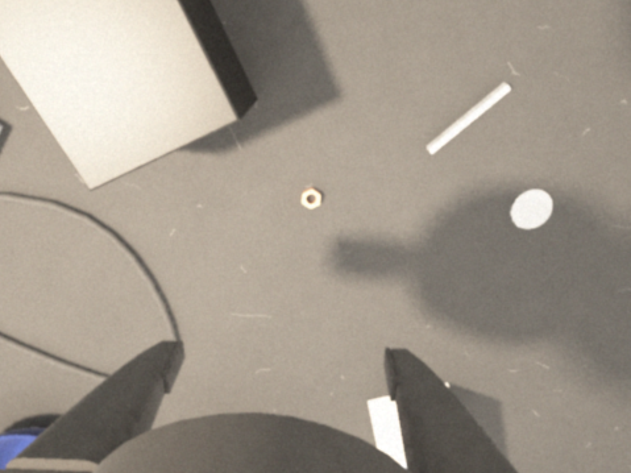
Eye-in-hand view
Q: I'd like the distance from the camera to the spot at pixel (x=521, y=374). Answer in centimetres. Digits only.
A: 30.6
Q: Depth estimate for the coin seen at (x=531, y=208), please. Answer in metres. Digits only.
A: 0.258
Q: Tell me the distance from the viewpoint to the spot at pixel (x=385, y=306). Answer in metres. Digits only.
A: 0.281
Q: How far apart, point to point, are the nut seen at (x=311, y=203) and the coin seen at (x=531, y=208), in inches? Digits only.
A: 5.0
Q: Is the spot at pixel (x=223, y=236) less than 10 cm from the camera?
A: no
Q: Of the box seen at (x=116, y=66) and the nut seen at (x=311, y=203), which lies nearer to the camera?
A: box
